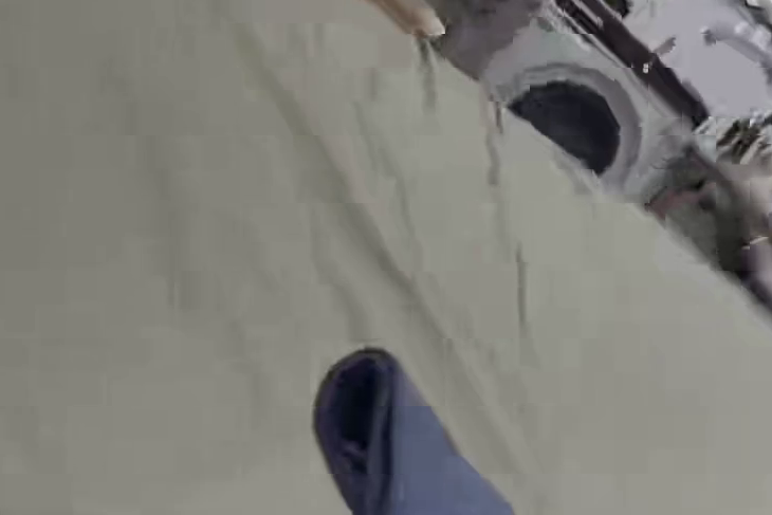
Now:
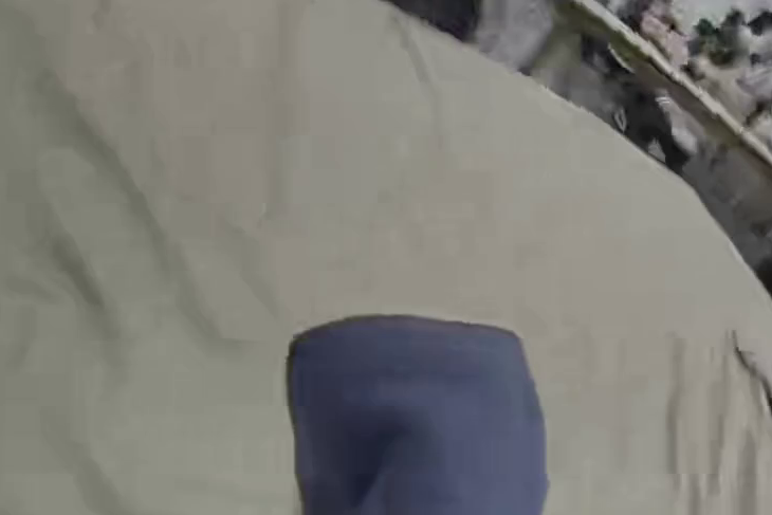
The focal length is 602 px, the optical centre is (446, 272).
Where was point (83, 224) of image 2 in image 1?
[395, 350]
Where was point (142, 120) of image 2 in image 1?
[416, 252]
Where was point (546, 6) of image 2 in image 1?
[668, 147]
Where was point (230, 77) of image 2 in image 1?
[468, 216]
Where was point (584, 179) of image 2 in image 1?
[717, 334]
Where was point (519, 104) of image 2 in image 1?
[663, 255]
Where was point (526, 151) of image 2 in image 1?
[675, 305]
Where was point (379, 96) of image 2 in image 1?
[570, 245]
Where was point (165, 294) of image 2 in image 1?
[464, 423]
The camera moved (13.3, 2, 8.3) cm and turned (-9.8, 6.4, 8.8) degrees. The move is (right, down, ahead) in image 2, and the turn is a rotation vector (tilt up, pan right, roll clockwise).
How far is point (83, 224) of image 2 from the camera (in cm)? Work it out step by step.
In image 1: (395, 350)
Lens distortion: too large to triangulate
Depth ≈ 30.2 cm
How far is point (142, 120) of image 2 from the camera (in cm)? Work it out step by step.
In image 1: (416, 252)
Lens distortion: too large to triangulate
Depth ≈ 39.2 cm
